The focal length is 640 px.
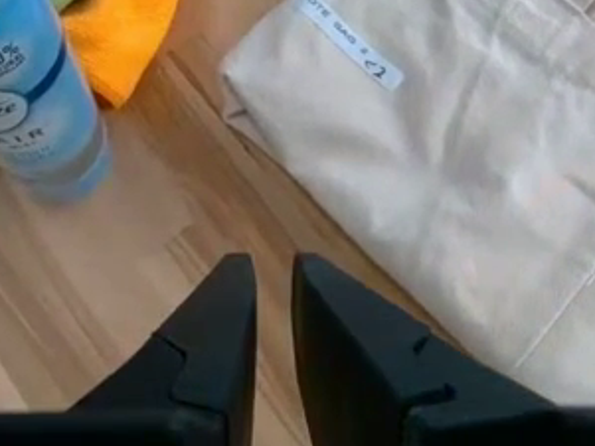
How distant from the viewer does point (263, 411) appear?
1.105ft

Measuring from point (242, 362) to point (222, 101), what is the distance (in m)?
0.318

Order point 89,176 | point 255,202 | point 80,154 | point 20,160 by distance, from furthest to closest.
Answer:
point 255,202
point 89,176
point 80,154
point 20,160

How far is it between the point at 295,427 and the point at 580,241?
169 millimetres

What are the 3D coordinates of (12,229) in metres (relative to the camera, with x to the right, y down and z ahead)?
(-0.159, 0.004, 0.343)

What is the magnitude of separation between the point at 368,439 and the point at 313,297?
0.023 m

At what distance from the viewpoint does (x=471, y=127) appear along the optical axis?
34.7 cm

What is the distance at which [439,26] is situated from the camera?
349 millimetres

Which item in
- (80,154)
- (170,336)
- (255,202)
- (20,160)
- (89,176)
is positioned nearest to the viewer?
(170,336)

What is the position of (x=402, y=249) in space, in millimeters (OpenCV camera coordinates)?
(51, 13, 333)

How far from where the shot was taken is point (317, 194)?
34.7cm

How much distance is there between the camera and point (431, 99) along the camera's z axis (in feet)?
1.143

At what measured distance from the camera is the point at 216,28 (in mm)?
387

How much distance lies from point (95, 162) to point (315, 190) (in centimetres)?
11.8

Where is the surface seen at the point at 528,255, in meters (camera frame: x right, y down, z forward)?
(0.112, 0.015, 0.332)

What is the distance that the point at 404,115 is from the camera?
13.75 inches

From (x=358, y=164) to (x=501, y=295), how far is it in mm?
94

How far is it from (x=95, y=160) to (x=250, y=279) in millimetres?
257

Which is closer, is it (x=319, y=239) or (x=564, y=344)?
(x=564, y=344)

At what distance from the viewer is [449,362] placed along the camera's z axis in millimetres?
71

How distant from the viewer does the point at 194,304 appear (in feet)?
0.273

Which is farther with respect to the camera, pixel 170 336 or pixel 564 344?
pixel 564 344
